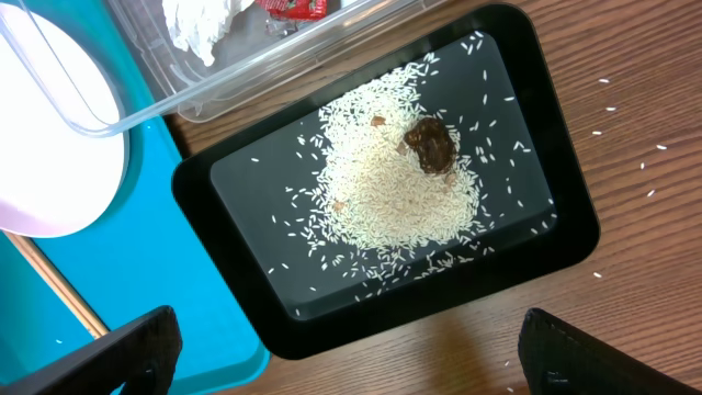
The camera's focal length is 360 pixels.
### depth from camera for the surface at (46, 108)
about 0.295 m

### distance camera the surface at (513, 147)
about 0.270 m

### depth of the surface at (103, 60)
about 0.279 m

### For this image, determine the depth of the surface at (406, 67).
about 0.261 m

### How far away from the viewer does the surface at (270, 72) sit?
about 0.270 m

